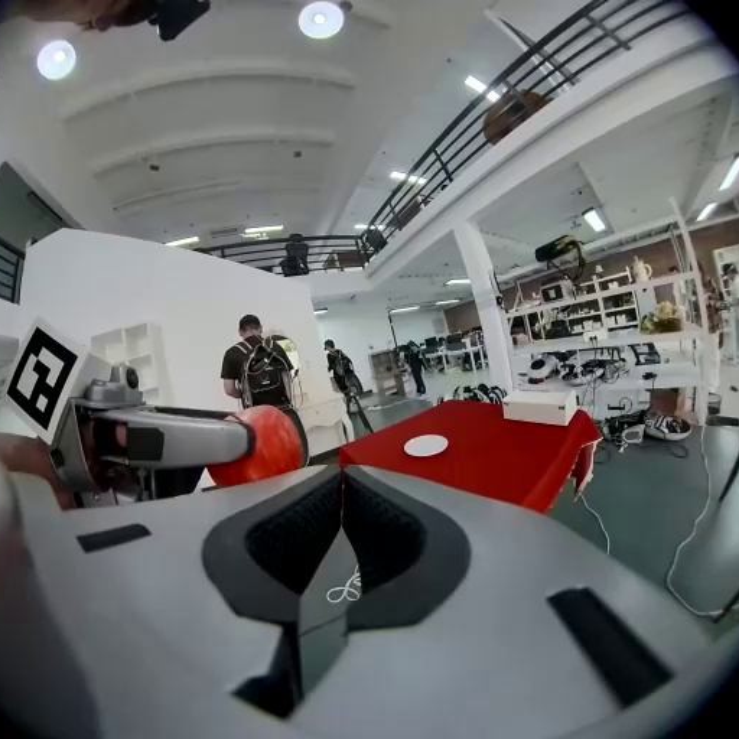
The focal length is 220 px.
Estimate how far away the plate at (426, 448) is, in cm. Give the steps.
Real span ≈ 15.7 cm
Edge pixels: (404, 445), (448, 445)
Span in pixels = 448 - 404 = 44 px
Depth = focal length × real span / span in pixels = 220 × 15.7 / 44 = 78.5 cm
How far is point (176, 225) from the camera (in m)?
4.809
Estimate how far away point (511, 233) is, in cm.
306.9
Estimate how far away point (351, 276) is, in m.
4.316
